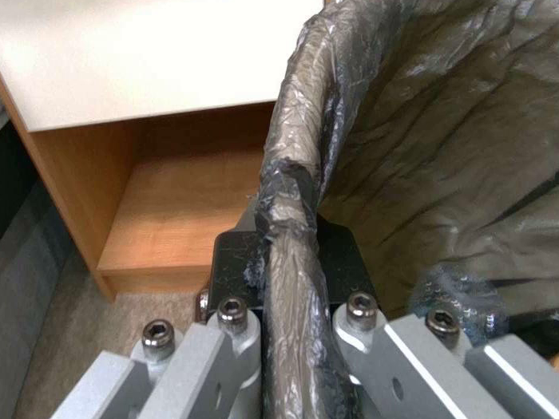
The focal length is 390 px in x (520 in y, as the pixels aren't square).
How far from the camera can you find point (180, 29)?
14.99 inches

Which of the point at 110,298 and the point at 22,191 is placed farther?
the point at 110,298

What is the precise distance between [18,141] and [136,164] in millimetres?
225

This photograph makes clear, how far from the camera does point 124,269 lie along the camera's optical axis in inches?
22.35

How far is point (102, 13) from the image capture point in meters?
0.362

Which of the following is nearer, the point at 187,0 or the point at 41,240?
the point at 187,0

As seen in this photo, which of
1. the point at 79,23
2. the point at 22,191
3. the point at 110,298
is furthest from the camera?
the point at 110,298

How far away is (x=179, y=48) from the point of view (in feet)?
1.284

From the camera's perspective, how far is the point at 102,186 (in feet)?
1.884

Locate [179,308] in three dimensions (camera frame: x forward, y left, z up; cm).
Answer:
(58.9, 15.4, -11.3)

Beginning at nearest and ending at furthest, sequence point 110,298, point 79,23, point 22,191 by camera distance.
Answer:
point 79,23 → point 22,191 → point 110,298

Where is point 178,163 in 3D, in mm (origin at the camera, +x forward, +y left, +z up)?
(672, 178, 61)

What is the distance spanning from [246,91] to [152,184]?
293 millimetres

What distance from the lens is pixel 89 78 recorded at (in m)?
0.397

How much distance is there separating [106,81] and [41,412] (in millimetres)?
361

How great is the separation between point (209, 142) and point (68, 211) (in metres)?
0.269

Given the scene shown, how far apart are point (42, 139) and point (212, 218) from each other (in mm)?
254

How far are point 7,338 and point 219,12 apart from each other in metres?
0.428

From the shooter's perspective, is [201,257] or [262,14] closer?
[262,14]

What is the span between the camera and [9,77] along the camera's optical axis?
38.2 centimetres

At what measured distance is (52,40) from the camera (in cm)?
37.0

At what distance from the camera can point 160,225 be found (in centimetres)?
60.4

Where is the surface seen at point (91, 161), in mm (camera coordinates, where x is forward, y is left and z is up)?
(543, 274, 52)
